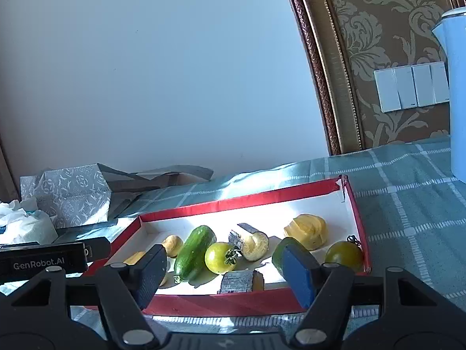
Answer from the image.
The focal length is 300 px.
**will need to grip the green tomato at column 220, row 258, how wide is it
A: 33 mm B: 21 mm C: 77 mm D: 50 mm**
A

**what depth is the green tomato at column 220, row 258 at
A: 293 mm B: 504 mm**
A

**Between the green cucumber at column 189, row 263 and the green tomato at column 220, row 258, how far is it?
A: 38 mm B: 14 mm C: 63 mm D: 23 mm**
A

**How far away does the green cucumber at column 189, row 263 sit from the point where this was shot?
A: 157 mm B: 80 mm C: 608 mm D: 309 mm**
D

